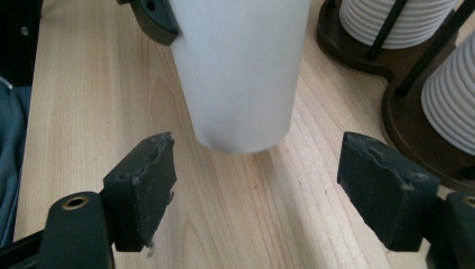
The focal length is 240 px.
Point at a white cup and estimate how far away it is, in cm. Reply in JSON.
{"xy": [238, 44], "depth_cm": 9.4}
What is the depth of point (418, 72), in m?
0.152
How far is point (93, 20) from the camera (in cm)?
27.4
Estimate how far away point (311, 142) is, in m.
0.177
